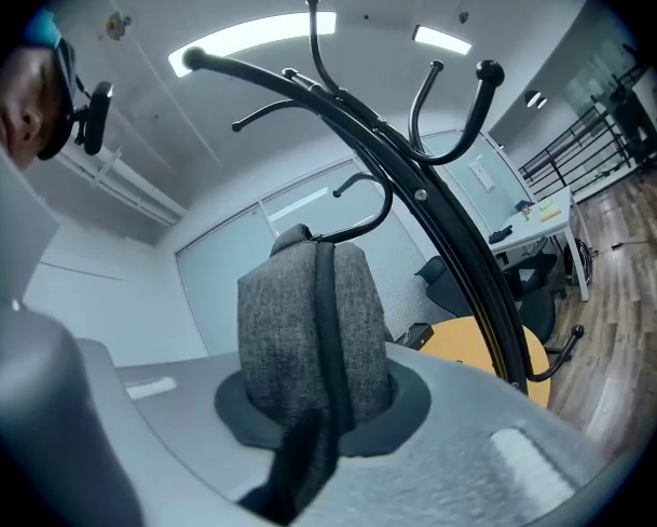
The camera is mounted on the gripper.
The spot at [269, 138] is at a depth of 1.5 m.
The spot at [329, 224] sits 1.4 m from the camera.
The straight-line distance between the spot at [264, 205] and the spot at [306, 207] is 0.4 m.
